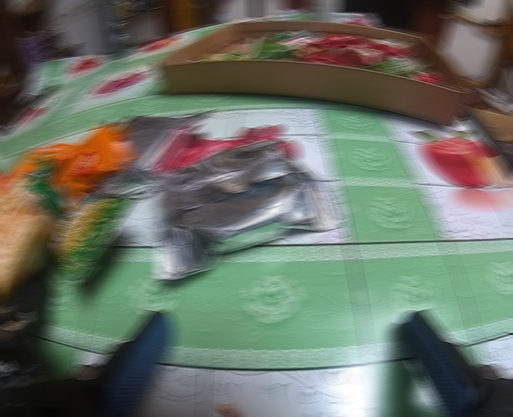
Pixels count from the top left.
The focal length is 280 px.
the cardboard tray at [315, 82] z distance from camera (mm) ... 219
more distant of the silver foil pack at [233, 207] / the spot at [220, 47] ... spot at [220, 47]
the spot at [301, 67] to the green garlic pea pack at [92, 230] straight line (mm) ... 197
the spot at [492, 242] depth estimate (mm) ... 124
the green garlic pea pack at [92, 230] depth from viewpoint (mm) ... 120
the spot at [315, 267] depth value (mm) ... 127
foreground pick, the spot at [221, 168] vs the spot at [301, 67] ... spot at [221, 168]
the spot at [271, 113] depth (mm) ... 225
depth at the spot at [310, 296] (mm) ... 117
